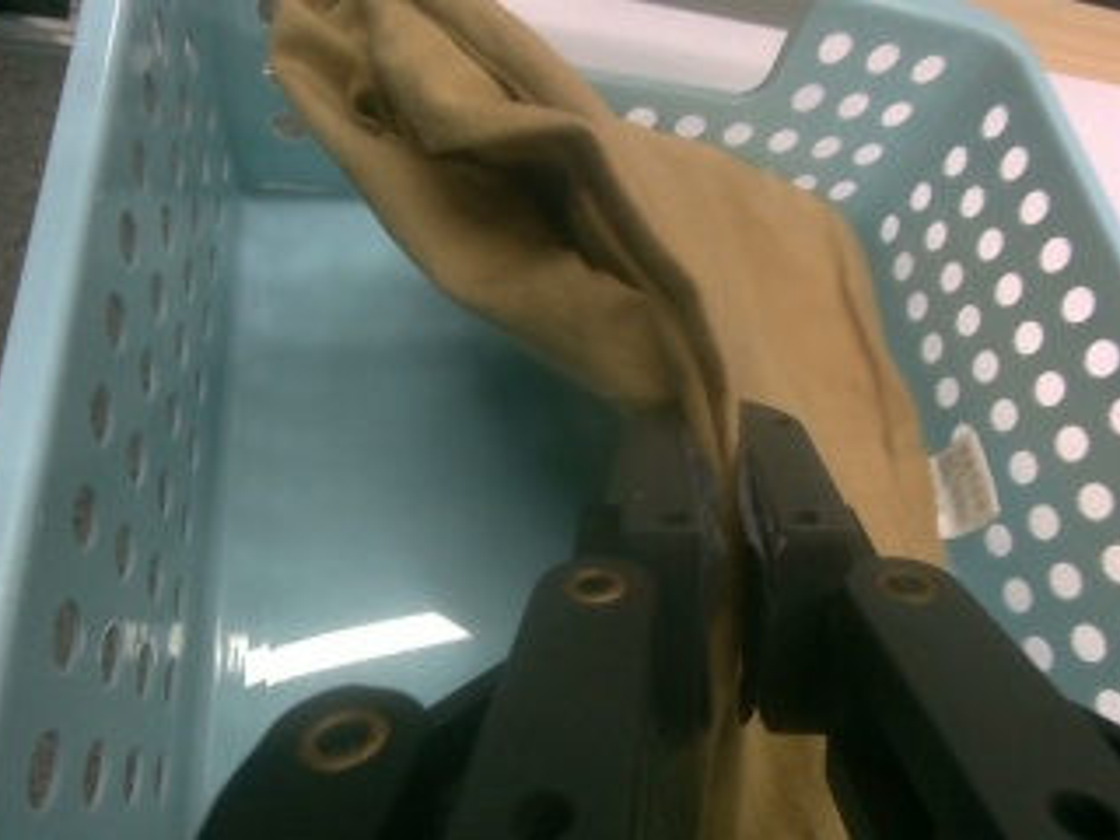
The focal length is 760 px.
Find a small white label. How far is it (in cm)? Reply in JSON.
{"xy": [964, 481], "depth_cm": 21.5}
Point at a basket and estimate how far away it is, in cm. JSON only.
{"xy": [85, 383], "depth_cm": 10.1}
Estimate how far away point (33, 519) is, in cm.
8.6
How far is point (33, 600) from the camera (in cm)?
8.5
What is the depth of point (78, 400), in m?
0.098
